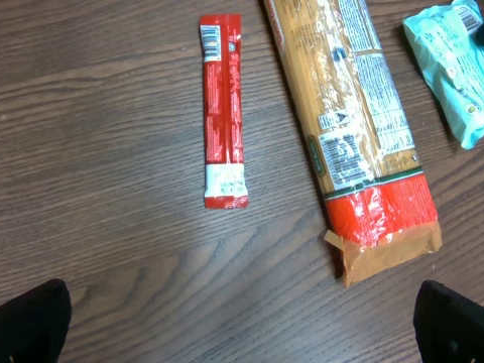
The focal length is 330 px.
Tell me which way, left or right, the TCP should go for the pale green packet. Return JSON.
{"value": "right"}
Is the gripper going to be short of the pale green packet even after moving 500 mm in the direction it points? Return JSON.
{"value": false}
